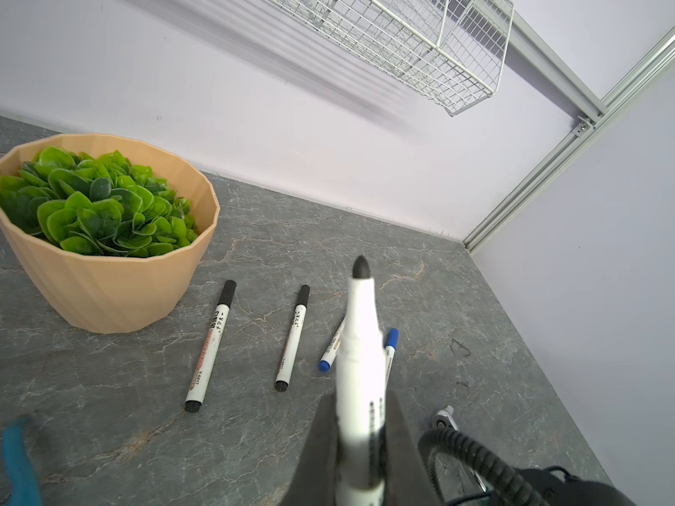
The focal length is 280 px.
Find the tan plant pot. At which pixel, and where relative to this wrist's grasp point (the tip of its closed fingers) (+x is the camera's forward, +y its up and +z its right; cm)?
(116,289), offset (12.1, 2.5, -16.4)

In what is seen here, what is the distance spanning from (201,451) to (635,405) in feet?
2.35

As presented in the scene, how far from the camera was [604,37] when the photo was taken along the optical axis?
490 mm

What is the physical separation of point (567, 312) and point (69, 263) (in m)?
0.80

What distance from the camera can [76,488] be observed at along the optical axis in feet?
0.69

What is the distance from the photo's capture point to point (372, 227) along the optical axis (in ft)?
2.00

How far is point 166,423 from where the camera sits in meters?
0.25

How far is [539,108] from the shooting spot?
0.57 metres

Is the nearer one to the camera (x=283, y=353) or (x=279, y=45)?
(x=283, y=353)

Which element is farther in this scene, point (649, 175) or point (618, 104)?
point (618, 104)

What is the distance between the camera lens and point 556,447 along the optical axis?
17.77 inches

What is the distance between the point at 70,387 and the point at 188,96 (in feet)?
1.20

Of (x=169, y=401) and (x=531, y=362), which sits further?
(x=531, y=362)

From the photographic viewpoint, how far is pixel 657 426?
1.554 ft

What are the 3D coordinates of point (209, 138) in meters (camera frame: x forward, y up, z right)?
(0.475, 0.176, -0.207)

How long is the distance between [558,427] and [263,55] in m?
0.75

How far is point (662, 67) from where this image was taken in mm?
519

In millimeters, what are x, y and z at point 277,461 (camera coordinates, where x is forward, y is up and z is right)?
(271, -181, -55)

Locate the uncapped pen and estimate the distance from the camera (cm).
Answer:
[360,332], 6.6 cm
